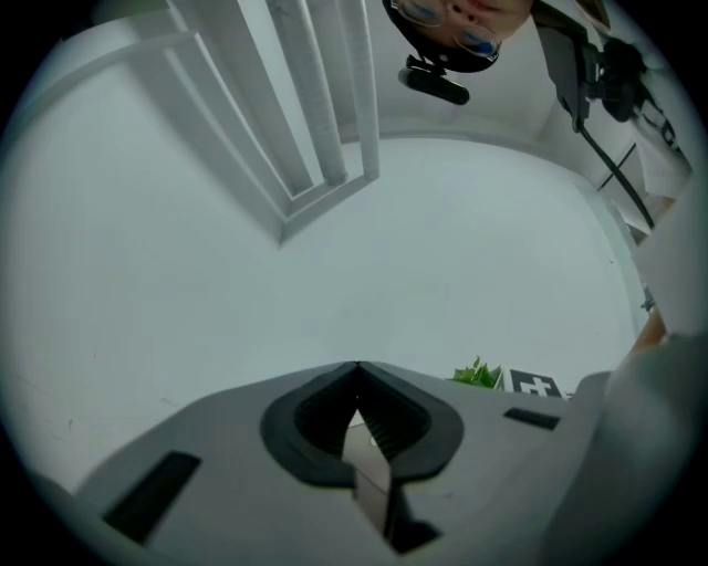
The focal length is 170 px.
- Depth order question: does the spot at (289, 154) come after the plain white wall near (443, 253) going away from the camera? (yes/no)
- Yes.
- how far is the plain white wall near (443, 253) from the spot at (224, 195) in real life
Answer in a sentence.
- The plain white wall near (443, 253) lies at a distance from the spot at (224, 195) of about 87.1 cm.
- what depth is the spot at (224, 195) at
Answer in a sentence.
- The spot at (224, 195) appears at a camera distance of 46.2 cm.
- Say how much deeper the spot at (335, 148) sits than the spot at (360, 352). Answer in a sentence.
- Seen from the camera, the spot at (335, 148) lies further off than the spot at (360, 352) by about 15.7 cm.
- For this image, determine the depth of the spot at (262, 263). Answer in a sentence.
- Judging by eye, the spot at (262, 263) is 69.1 cm from the camera.
- Does the spot at (488, 362) appear closer to the camera than the spot at (477, 301) in this picture? (yes/no)
- Yes.
- how far between the spot at (488, 362) and the spot at (360, 352)
Answer in a sentence.
- The segment joining the spot at (488, 362) and the spot at (360, 352) has a length of 46.6 cm.
- Straight-line distance, the spot at (262, 263) to the spot at (477, 301)? Answer in a sentence.
- The straight-line distance between the spot at (262, 263) and the spot at (477, 301) is 90.2 cm.
